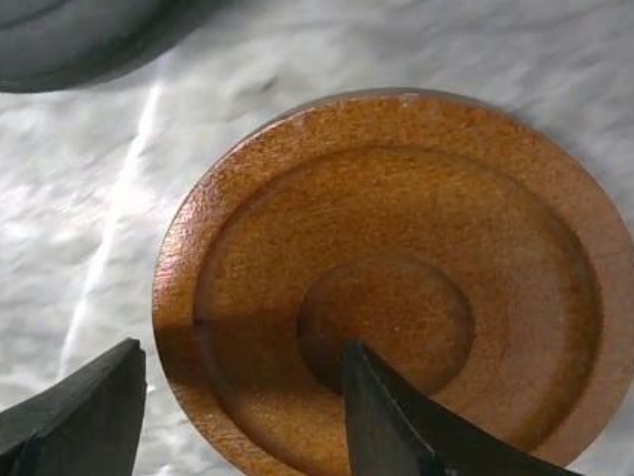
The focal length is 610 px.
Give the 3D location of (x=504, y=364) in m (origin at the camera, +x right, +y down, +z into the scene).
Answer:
(0.043, 0.030, 0.143)

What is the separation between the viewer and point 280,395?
0.499ft

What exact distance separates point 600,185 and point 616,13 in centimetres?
3.4

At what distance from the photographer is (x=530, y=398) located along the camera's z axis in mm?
144

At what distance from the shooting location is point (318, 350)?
148 millimetres

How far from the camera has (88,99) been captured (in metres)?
0.137

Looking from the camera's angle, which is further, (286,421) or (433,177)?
(286,421)

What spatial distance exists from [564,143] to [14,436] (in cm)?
11.7

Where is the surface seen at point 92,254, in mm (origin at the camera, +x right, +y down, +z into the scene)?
(-58, 4, 151)

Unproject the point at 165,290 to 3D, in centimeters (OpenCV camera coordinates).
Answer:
(-3.7, 1.3, 14.3)

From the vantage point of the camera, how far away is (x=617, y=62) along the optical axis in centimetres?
12.5

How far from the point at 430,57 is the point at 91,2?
68 mm

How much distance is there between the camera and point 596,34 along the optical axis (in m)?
0.124

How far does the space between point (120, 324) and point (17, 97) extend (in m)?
0.062

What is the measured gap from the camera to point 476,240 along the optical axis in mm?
136

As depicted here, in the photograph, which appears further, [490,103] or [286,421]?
[286,421]

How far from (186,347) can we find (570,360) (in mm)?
90

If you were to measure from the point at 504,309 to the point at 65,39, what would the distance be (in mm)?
109

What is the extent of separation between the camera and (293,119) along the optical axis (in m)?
0.129

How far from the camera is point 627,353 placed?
0.138 m
